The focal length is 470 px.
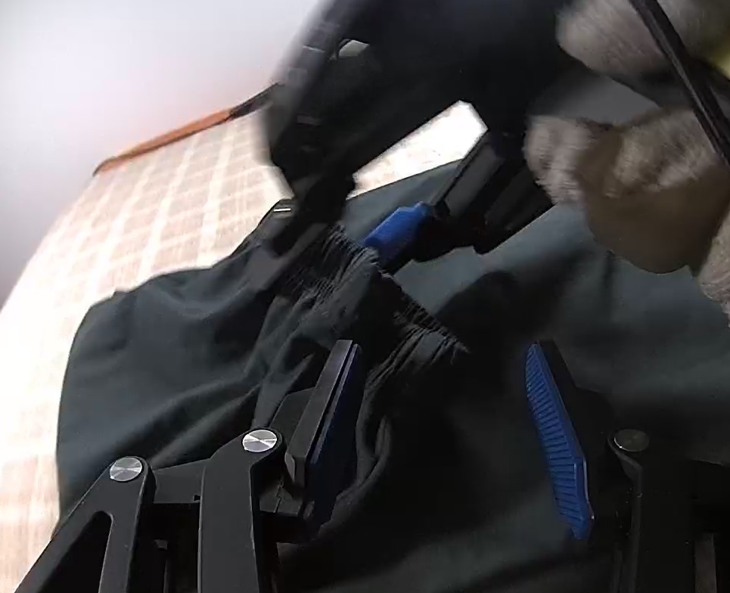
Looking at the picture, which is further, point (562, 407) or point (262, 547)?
point (562, 407)

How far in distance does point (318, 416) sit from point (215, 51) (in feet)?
1.74

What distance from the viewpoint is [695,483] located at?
0.06 meters

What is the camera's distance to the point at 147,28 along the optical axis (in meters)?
0.45

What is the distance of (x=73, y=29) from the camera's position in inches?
16.62

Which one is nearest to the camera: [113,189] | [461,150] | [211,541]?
[211,541]

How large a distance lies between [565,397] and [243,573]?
7.1cm

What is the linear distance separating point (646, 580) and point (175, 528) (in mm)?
71

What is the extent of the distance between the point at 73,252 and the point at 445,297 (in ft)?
1.07

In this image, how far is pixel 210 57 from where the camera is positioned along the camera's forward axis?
1.587 feet

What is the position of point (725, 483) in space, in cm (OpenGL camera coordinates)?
(6.2, -3.7, -6.0)

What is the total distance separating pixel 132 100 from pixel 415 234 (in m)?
0.50

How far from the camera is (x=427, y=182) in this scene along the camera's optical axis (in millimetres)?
262

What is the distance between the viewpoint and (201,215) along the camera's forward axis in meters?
0.33

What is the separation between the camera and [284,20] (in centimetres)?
47.0

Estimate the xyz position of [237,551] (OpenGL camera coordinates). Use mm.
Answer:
(-19, -35, -55)

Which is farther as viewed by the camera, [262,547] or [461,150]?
[461,150]

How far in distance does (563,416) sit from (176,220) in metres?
0.32

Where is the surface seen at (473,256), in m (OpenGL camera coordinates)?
(0.049, 0.018, -0.208)

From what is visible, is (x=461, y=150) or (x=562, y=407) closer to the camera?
(x=562, y=407)

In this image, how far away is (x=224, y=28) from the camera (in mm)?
466

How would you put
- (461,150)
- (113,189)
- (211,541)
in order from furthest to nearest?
(113,189) > (461,150) > (211,541)

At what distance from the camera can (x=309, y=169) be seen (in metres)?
0.13
